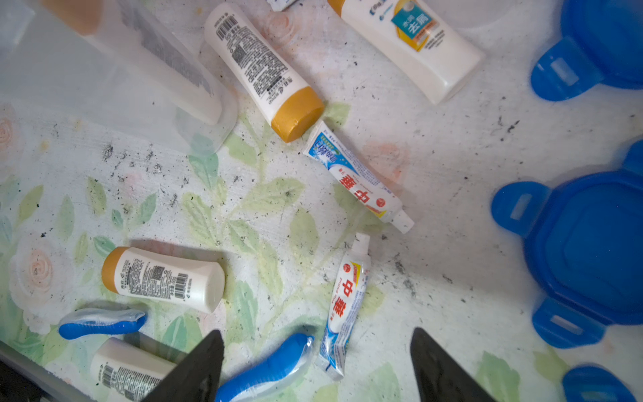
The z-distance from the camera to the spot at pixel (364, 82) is 18.0 cm.
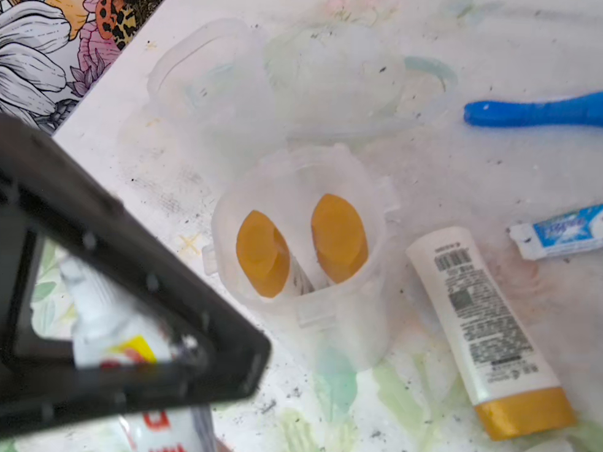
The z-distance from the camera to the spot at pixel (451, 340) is 27.7 cm.
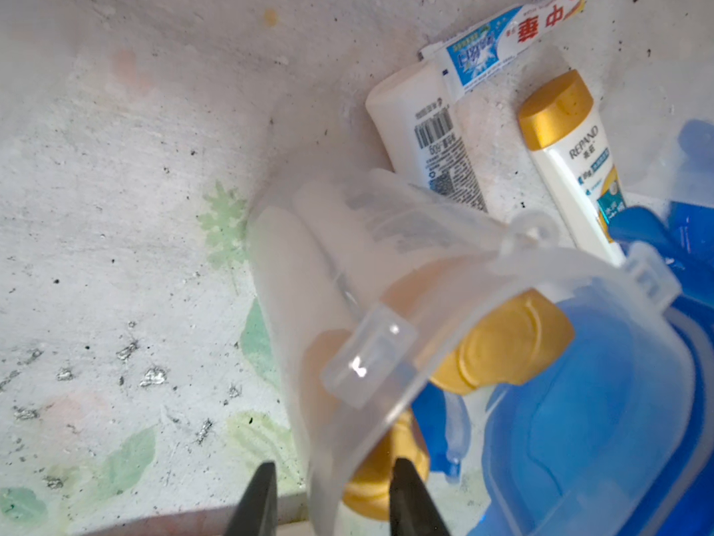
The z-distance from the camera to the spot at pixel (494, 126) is 23.2 cm.
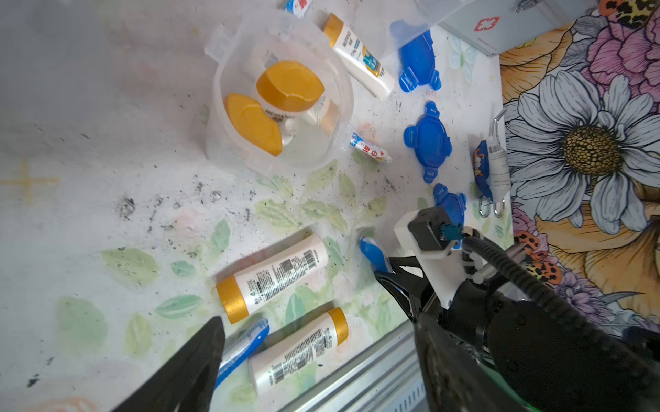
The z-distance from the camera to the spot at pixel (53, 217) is 17.0 cm.
